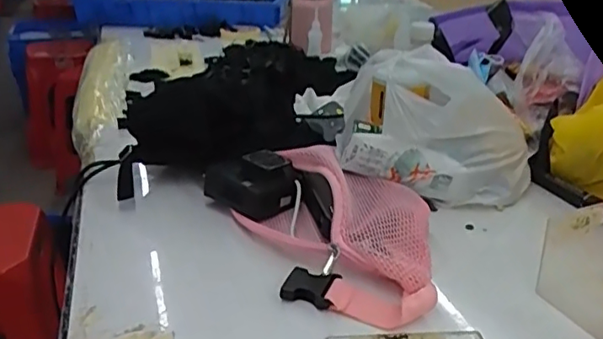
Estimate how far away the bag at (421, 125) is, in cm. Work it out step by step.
Endpoints: (336, 144), (527, 145)
Physical size ≈ 21.8 cm
Apparent size = √((527 − 336)² + (145 − 144)²) = 191 px
Focal length ≈ 570 px
Distance from the camera = focal length × physical size / apparent size = 570 × 21.8 / 191 = 65.1 cm
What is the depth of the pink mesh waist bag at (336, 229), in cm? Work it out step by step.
Endpoints: (204, 194), (431, 258)
Physical size ≈ 21.9 cm
Apparent size = √((431 − 204)² + (258 − 194)²) = 236 px
Distance from the camera = focal length × physical size / apparent size = 570 × 21.9 / 236 = 52.9 cm
